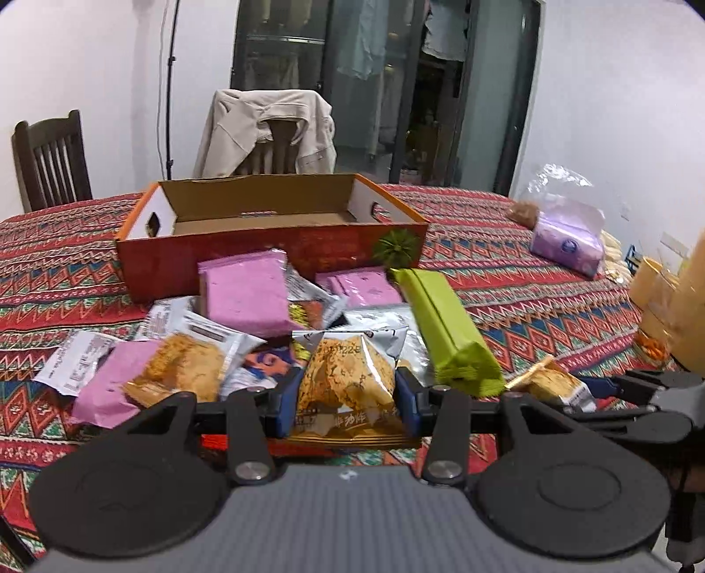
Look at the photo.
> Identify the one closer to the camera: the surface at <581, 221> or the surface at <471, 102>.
Looks like the surface at <581, 221>.
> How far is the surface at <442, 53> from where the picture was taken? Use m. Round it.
2.3 m, roughly.
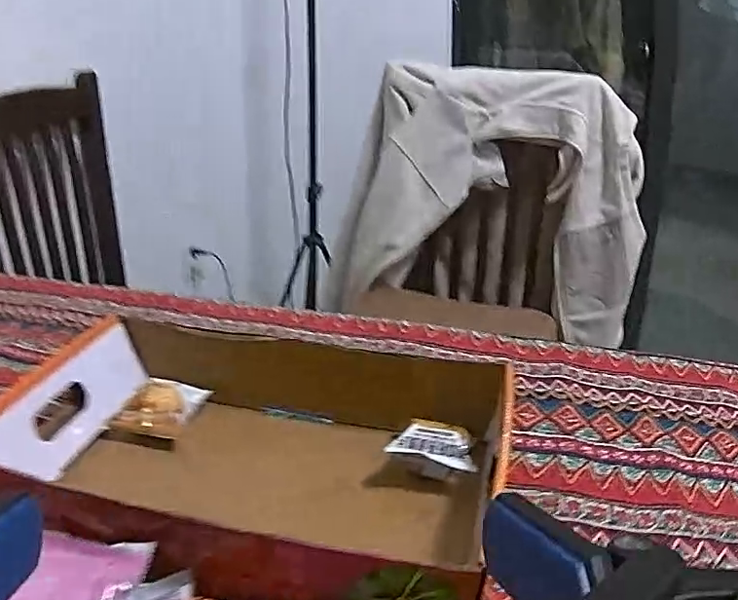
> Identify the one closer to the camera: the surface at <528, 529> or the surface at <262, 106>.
Looks like the surface at <528, 529>.
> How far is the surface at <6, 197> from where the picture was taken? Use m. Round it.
1.0 m, roughly.
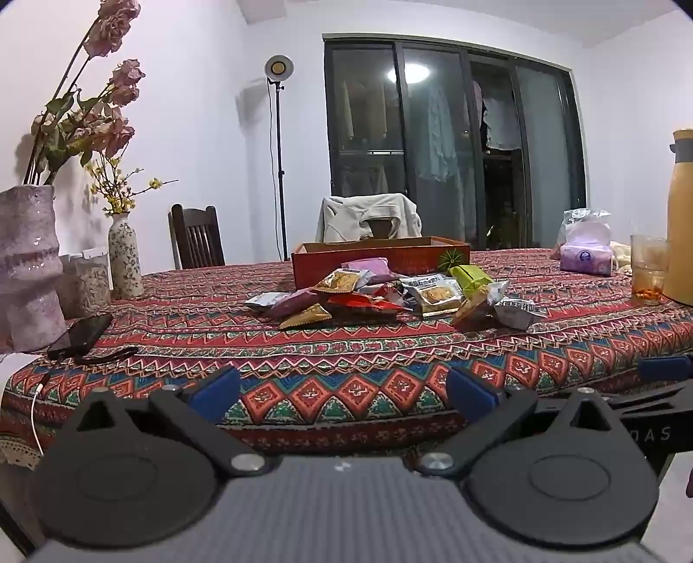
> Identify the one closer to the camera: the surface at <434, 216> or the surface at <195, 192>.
Looks like the surface at <195, 192>.
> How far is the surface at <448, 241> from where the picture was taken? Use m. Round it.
0.7 m, roughly.
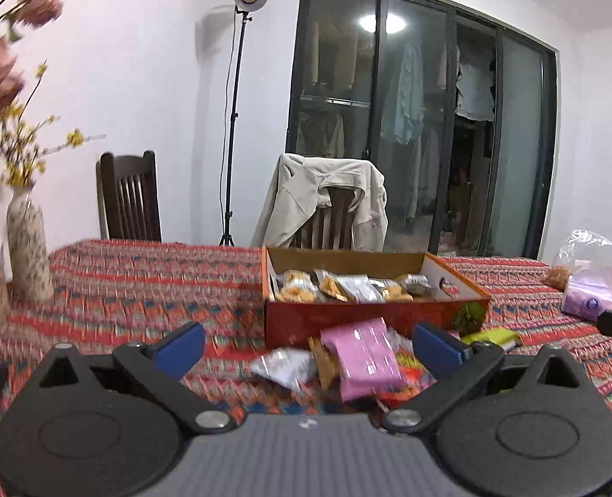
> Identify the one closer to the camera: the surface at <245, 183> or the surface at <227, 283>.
Looks like the surface at <227, 283>.
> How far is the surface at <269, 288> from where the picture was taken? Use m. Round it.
0.4 m, roughly.
